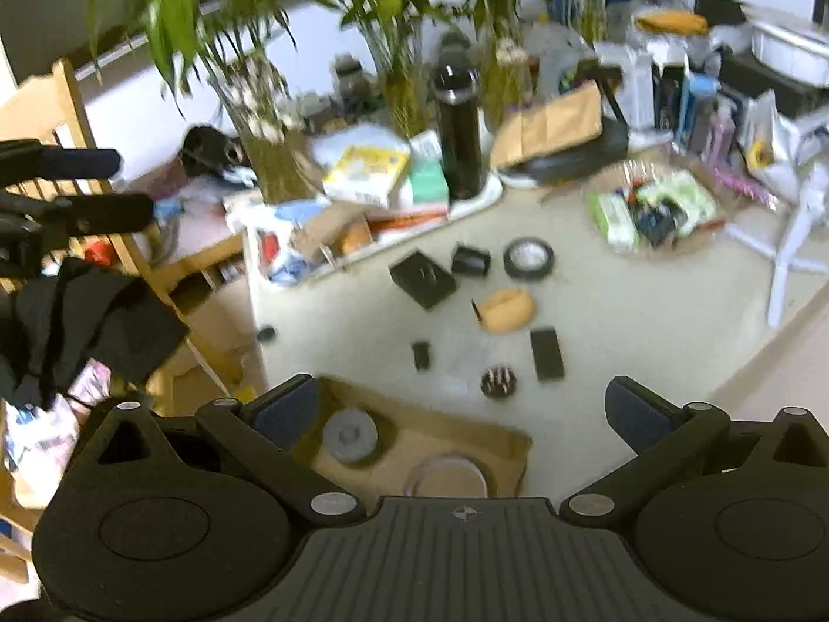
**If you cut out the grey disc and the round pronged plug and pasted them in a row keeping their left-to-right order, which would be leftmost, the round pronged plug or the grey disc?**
the grey disc

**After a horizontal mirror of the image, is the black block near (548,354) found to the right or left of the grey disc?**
left

